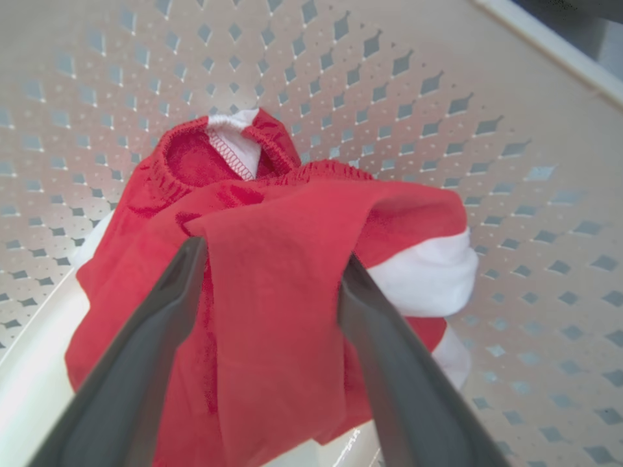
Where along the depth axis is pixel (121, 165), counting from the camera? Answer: about 14.6 cm
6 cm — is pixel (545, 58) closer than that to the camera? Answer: no
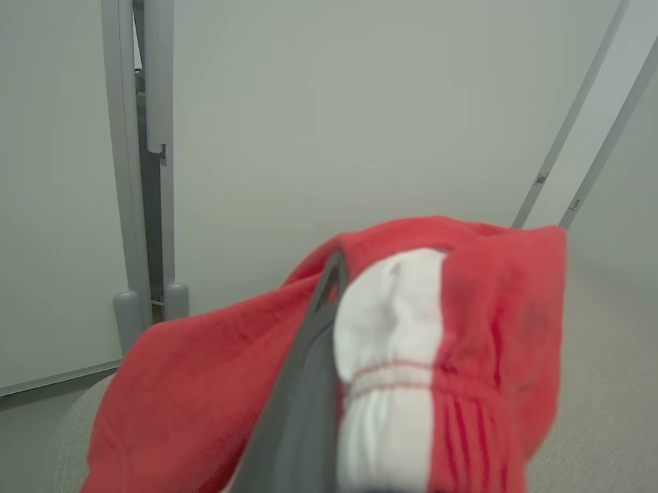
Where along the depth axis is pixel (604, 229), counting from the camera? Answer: about 87.5 cm
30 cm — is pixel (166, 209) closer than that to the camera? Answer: no
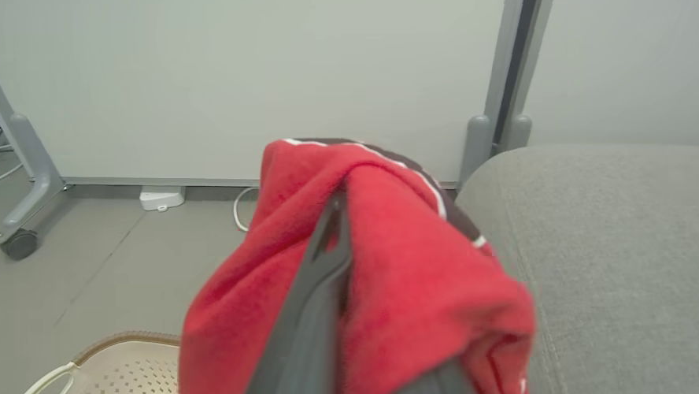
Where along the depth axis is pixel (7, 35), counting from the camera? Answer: about 68.2 cm
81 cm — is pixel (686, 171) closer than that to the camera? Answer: yes
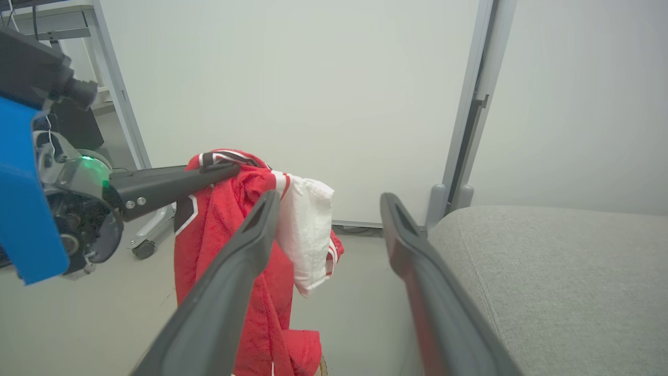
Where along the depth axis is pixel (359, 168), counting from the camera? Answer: about 76.5 cm
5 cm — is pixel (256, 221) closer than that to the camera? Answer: no
